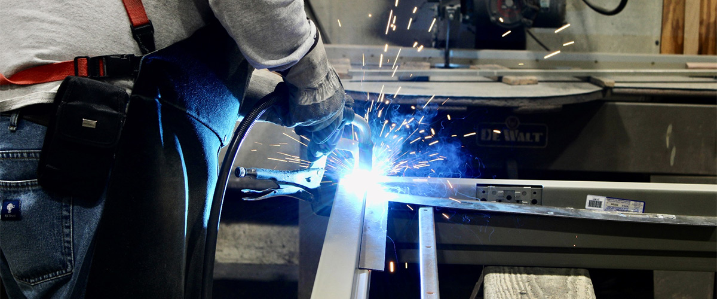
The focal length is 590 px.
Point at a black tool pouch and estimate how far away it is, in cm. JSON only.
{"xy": [82, 136], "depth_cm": 95.4}
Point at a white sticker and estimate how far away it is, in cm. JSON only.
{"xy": [613, 204], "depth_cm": 135.5}
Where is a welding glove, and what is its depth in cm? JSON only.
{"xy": [314, 103], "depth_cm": 115.8}
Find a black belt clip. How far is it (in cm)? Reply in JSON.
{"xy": [110, 66], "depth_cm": 97.7}
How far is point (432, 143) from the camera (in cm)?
197.4
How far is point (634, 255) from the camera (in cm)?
128.6
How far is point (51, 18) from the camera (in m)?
0.961
